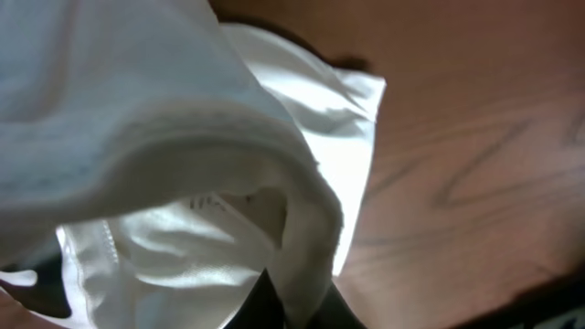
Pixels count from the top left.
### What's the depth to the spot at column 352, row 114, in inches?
Depth: 9.0 in.

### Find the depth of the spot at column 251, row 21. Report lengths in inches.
The depth is 8.0 in.

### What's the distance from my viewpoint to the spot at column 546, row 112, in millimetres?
The depth is 268 mm.

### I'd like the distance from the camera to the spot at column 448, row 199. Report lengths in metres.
The camera is 0.274 m from the spot at column 448, row 199.

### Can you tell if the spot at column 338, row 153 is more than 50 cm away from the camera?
No

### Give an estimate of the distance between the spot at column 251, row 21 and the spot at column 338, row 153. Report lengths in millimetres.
Close to 114 mm.

